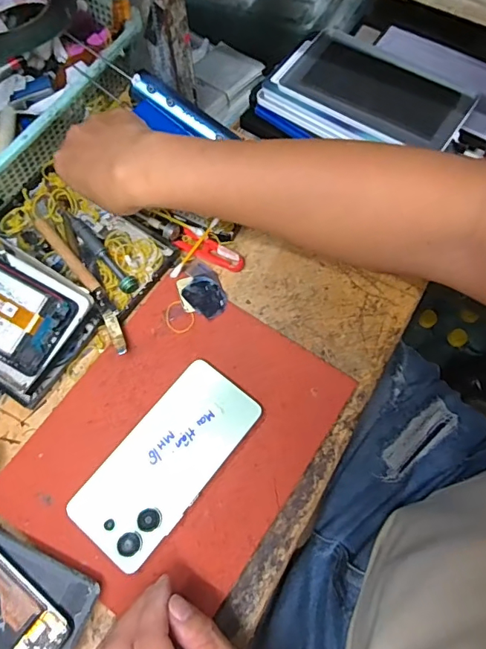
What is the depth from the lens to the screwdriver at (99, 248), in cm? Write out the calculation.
Opposite edges: (63, 211), (135, 291)
True span parallel to the image plane ≈ 10.2 cm
Apparent span = √((135 − 63)² + (291 − 211)²) = 108 px
Focal length ≈ 470 px
Distance = focal length × true span ÷ apparent span = 470 × 10.2 ÷ 108 = 44.4 cm
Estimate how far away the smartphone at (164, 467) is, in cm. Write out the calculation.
Opposite edges: (234, 383), (95, 545)
True span parallel to the image plane ≈ 17.1 cm
Apparent span = √((234 − 95)² + (545 − 383)²) = 213 px
Distance = focal length × true span ÷ apparent span = 470 × 17.1 ÷ 213 = 37.7 cm
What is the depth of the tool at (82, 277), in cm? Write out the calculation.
Opposite edges: (37, 217), (126, 352)
True span parallel to the image plane ≈ 14.7 cm
Apparent span = √((126 − 37)² + (352 − 217)²) = 162 px
Distance = focal length × true span ÷ apparent span = 470 × 14.7 ÷ 162 = 42.6 cm
